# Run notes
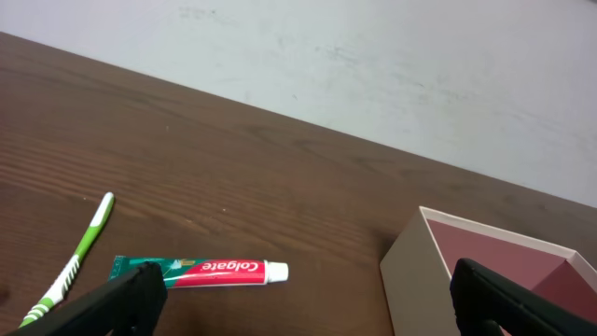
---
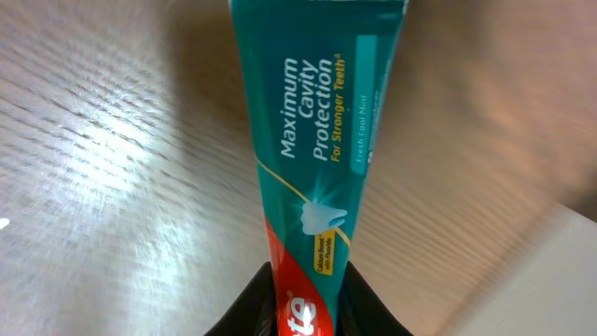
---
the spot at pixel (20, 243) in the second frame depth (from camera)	0.105 metres.
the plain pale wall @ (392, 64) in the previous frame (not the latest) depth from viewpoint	0.560 metres.
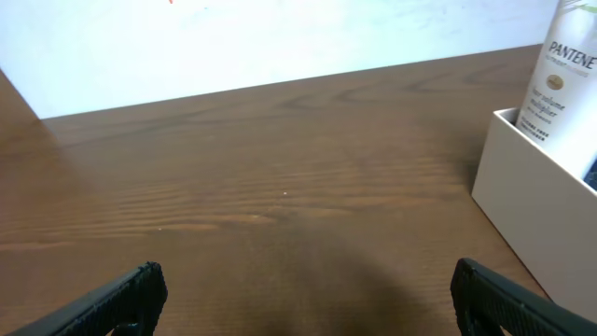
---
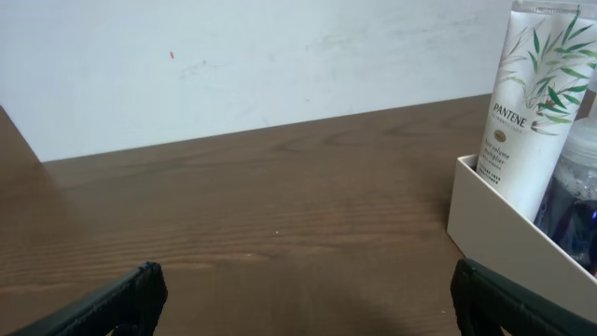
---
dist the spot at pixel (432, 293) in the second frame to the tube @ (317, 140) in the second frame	0.162 metres.
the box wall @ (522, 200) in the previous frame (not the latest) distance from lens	0.217 metres.
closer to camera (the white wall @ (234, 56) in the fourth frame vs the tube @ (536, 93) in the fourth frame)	The tube.
